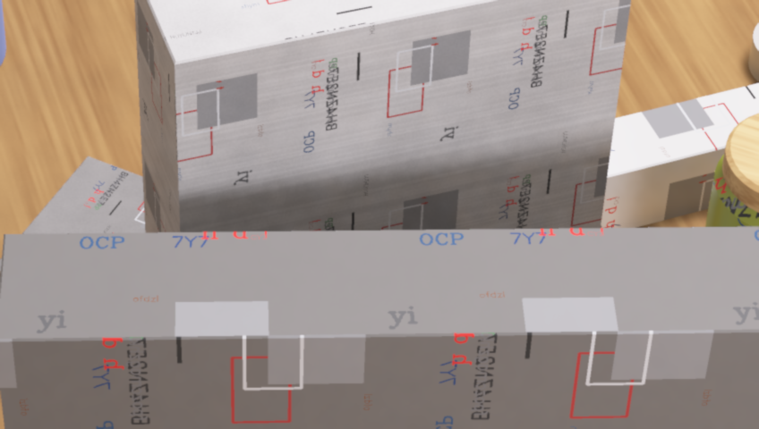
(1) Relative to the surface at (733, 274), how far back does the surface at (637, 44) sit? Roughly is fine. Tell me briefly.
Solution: Looks like 41 centimetres.
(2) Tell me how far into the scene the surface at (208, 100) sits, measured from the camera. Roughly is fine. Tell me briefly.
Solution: About 98 centimetres.
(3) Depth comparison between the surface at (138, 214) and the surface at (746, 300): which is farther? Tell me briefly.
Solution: The surface at (138, 214).
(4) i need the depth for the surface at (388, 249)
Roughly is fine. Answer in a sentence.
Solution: That's 97 centimetres.
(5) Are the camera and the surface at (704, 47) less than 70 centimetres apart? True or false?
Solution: False
